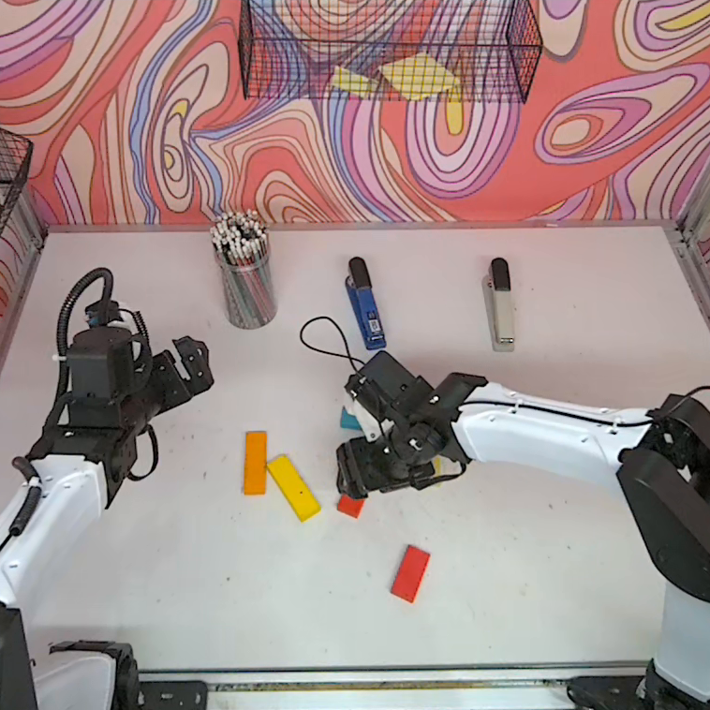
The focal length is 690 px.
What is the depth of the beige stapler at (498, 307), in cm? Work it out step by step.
Physical span ≈ 15.0 cm
Edge pixels: (494, 261), (503, 353)
Span in the image = √((503 − 494)² + (353 − 261)²) = 92 px
Distance from the camera = focal length × physical span ÷ span in the image = 690 × 15.0 ÷ 92 = 112.5 cm
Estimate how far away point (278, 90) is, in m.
1.071
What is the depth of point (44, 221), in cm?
125.0
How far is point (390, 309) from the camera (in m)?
1.113
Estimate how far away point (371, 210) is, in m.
1.249
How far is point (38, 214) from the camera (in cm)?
122.6
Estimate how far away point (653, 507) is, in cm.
48.0
